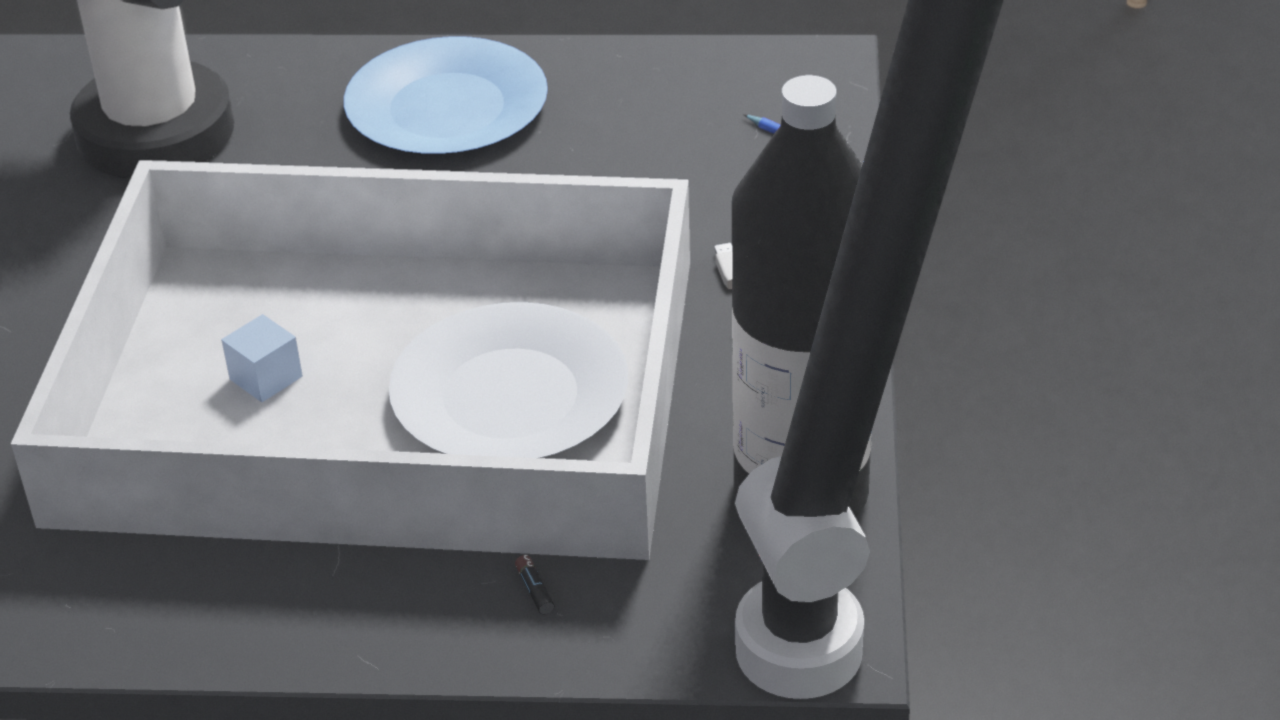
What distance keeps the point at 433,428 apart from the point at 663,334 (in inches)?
6.58

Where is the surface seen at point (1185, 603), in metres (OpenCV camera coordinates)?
(0.570, 0.254, 2.343)

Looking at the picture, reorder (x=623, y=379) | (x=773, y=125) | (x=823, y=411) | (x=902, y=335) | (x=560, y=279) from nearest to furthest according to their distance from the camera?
(x=823, y=411) → (x=623, y=379) → (x=560, y=279) → (x=773, y=125) → (x=902, y=335)

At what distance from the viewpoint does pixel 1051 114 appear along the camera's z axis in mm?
3010

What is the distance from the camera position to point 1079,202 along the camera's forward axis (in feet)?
9.393

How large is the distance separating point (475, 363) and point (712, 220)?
0.235 m

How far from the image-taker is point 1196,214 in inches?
111.67

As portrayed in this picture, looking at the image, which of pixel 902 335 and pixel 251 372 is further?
pixel 902 335

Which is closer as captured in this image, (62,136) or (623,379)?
(623,379)

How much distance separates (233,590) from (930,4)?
0.611 m

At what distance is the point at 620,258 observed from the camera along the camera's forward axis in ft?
5.354

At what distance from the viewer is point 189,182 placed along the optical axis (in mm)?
1626

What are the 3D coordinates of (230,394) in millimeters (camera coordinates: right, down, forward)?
(-282, 24, 1543)

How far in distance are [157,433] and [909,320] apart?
135.4 centimetres

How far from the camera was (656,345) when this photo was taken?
145.7cm

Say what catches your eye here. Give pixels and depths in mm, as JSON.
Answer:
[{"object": "plate", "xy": [445, 94], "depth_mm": 1807}]

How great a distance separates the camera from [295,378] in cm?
155.0

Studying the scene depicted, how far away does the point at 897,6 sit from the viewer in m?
3.223
